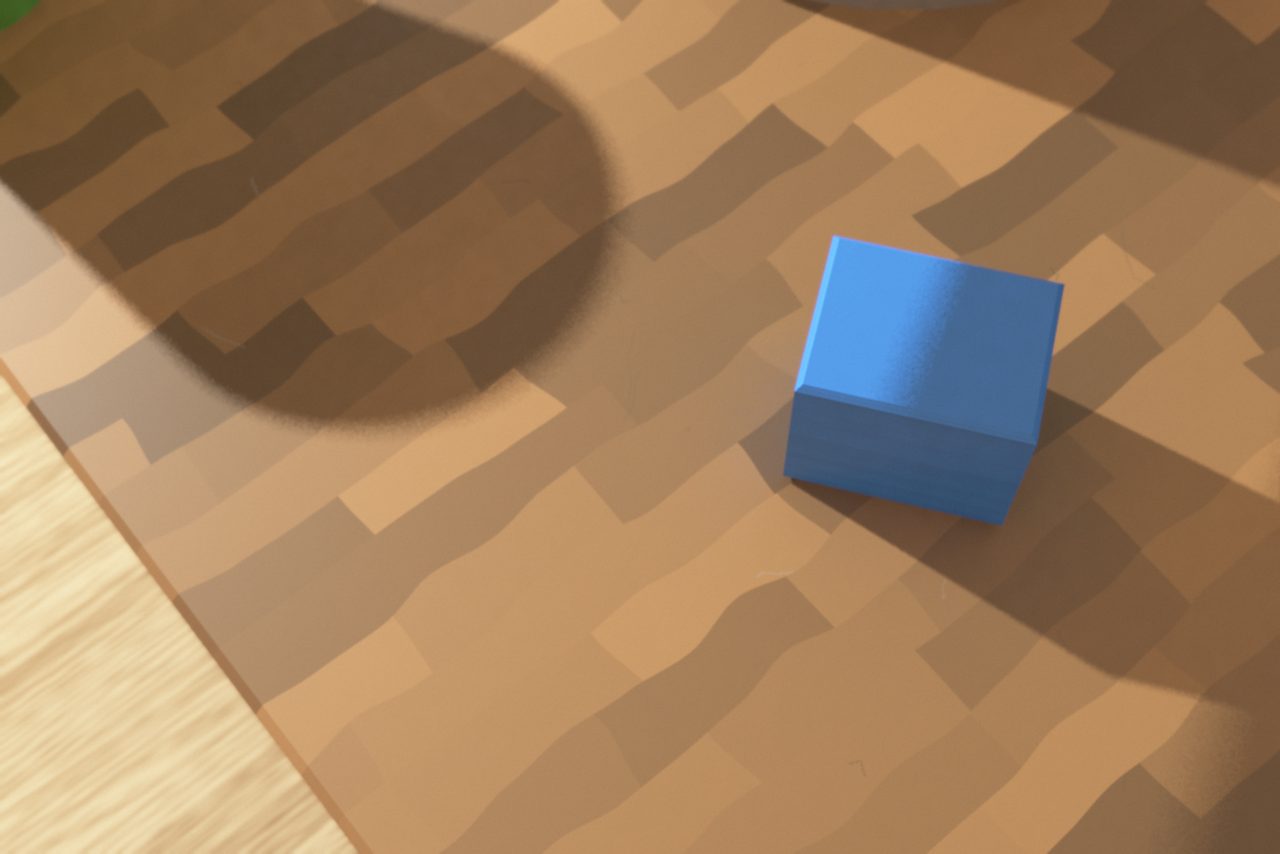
> what depth is the block at column 923, row 380 at
297 mm
> Pixel column 840, row 265 — depth?
309 mm
> How far does pixel column 829, row 369 lie from the point of view of this shot?
299 mm
> How far off is pixel column 686, row 784 from whoever took this picture?
302 mm
> Quick one: depth of pixel column 359, row 86?
377 mm
